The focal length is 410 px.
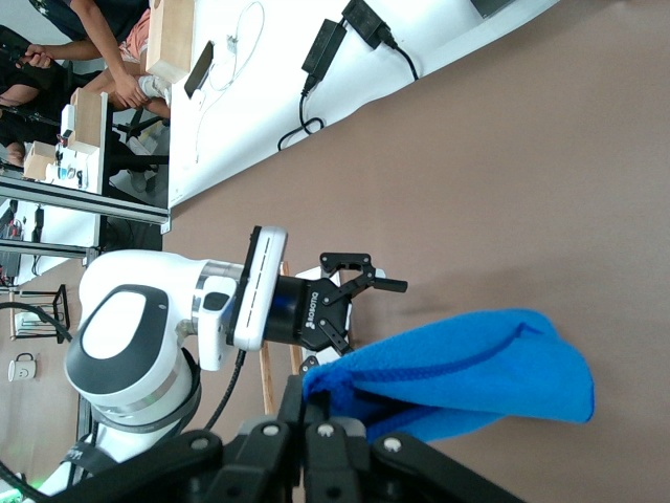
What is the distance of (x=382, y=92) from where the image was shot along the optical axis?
2.361ft

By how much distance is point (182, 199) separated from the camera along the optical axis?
1.164 m

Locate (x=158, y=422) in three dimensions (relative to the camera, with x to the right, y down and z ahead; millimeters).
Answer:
(-179, 169, 401)

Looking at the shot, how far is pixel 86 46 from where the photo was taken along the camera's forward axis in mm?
2025

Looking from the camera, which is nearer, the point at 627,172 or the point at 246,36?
the point at 627,172

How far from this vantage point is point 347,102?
776mm

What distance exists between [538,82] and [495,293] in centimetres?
29.1

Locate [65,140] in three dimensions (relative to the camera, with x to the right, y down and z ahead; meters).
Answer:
(-1.204, -0.496, 1.774)

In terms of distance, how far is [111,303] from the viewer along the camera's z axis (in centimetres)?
38.4

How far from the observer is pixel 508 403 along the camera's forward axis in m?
0.181

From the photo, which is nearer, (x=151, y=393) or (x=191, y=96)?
(x=151, y=393)

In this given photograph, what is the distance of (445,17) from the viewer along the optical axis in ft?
2.137

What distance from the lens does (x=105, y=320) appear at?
0.375 m

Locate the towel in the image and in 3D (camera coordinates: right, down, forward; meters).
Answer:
(471, 372), at (0.058, 0.052, 0.175)

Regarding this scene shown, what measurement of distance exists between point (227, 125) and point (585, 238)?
87.3 cm

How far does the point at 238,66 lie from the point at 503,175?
794mm

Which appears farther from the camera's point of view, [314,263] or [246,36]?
[246,36]

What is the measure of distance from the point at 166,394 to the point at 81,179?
1.841 m
